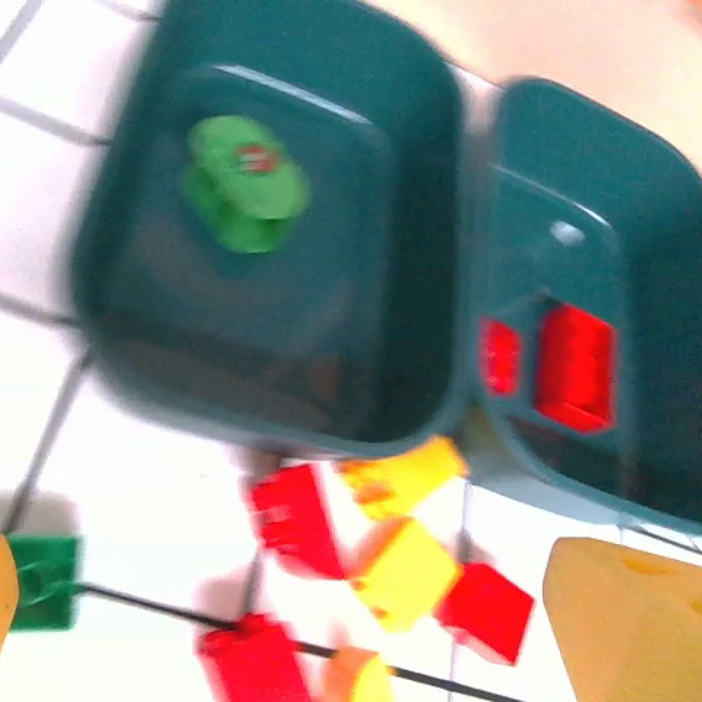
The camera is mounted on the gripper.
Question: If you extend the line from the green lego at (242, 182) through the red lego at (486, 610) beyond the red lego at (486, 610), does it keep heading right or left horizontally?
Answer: Right

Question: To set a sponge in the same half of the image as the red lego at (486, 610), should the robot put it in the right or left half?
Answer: Right

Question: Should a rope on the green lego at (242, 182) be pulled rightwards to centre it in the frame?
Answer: Yes

